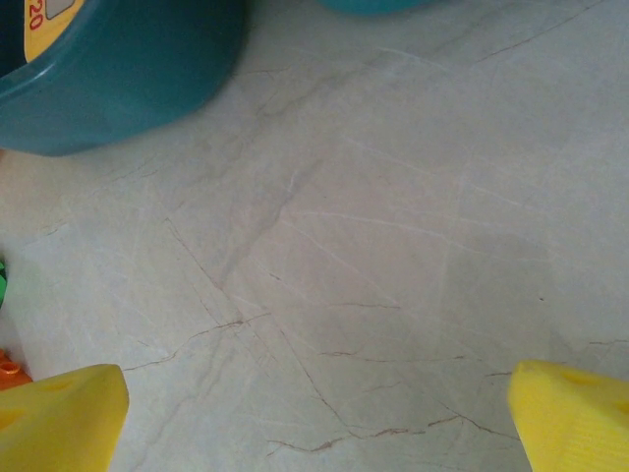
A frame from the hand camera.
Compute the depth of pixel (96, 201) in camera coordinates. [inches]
7.5in

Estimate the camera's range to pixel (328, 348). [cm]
13.4cm

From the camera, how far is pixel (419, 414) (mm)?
120mm

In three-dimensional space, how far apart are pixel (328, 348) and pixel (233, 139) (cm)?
9.1cm

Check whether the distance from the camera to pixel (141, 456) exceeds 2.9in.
yes

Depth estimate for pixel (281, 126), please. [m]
0.150m

